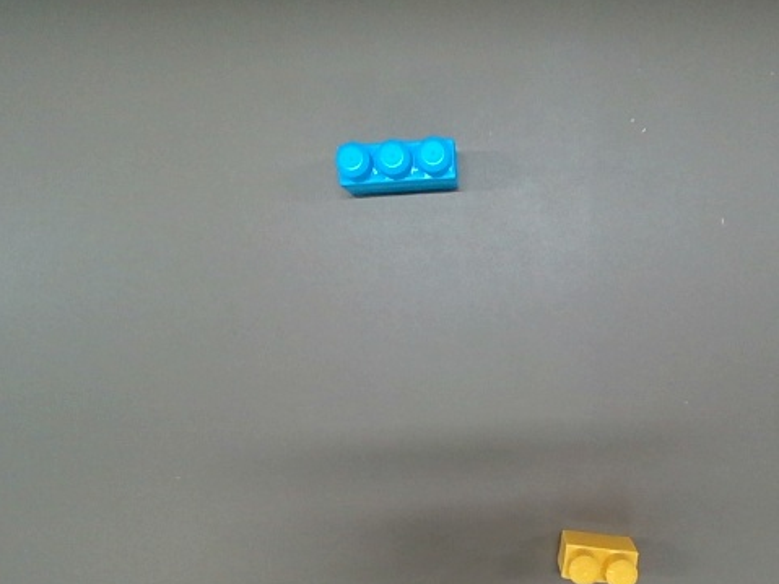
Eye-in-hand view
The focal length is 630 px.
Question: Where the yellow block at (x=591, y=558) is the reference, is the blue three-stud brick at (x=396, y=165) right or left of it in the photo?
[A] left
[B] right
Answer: A

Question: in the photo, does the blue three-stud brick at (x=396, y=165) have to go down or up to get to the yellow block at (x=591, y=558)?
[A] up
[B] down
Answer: B

